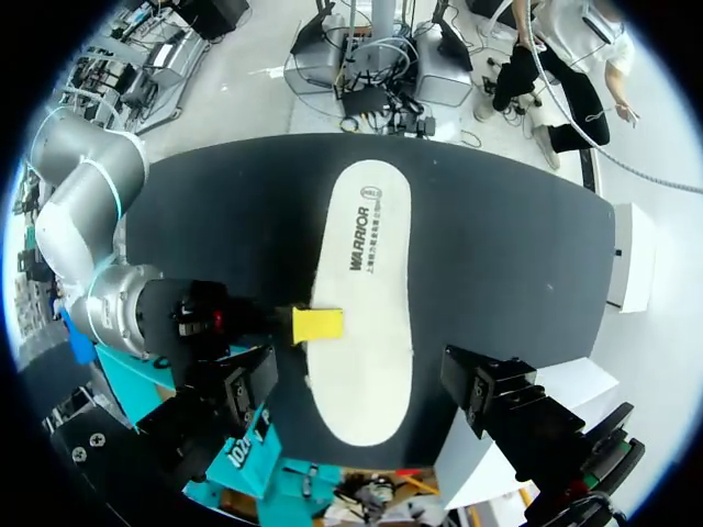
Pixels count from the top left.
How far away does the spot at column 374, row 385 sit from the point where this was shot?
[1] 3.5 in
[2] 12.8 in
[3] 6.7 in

[3]

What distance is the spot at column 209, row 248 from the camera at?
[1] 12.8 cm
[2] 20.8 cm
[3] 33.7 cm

[3]

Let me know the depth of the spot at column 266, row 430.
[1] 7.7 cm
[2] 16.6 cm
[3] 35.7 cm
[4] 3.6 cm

[3]

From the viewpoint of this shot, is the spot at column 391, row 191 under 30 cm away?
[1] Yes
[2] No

[1]

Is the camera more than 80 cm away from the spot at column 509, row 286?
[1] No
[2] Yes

[1]

